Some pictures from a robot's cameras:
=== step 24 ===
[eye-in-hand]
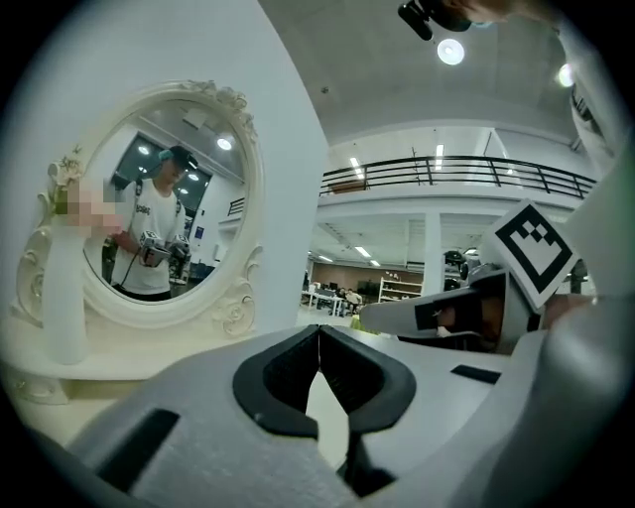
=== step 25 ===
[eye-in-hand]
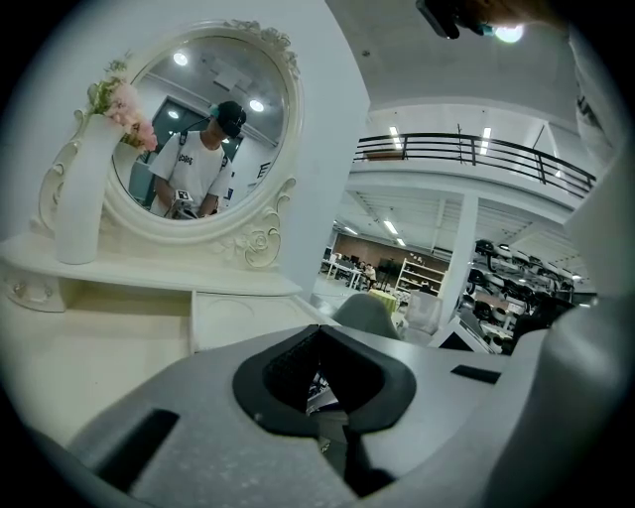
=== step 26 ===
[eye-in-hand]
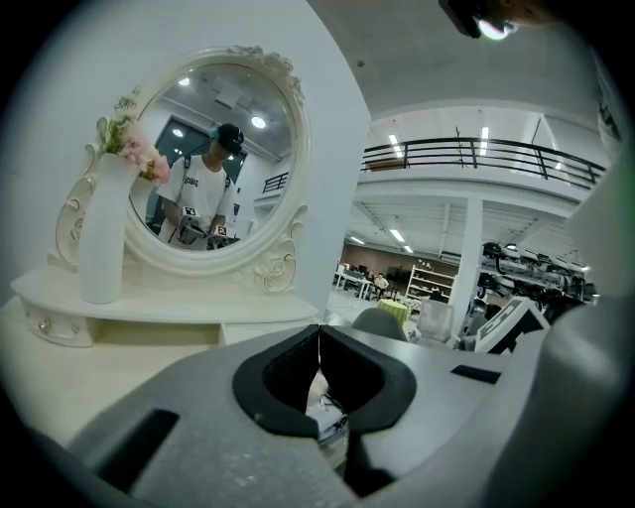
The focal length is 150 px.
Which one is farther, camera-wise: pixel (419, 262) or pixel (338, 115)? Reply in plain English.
Between pixel (419, 262) and pixel (338, 115), the more distant from the lens is pixel (419, 262).
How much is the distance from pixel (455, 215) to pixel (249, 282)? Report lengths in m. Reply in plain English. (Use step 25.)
A string stretched from pixel (455, 215) to pixel (249, 282) would measure 3.64 m.
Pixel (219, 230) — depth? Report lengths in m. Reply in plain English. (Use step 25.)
Pixel (219, 230) has a depth from the camera of 0.33 m.
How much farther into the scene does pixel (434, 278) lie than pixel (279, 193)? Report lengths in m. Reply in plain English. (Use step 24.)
Depth-wise, pixel (434, 278) exceeds pixel (279, 193) by 1.16 m.
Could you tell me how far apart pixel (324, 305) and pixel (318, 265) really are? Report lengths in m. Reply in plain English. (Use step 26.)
The real-world distance between pixel (324, 305) and pixel (318, 265) is approximately 0.25 m.
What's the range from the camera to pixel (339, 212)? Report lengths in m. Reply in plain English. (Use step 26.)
Looking through the camera, pixel (339, 212) is about 0.69 m away.
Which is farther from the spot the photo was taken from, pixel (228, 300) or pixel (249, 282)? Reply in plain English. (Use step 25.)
Between pixel (228, 300) and pixel (249, 282), the more distant from the lens is pixel (249, 282).
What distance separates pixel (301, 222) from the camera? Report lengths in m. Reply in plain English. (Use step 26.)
The distance between the lens and pixel (301, 222) is 0.49 m.
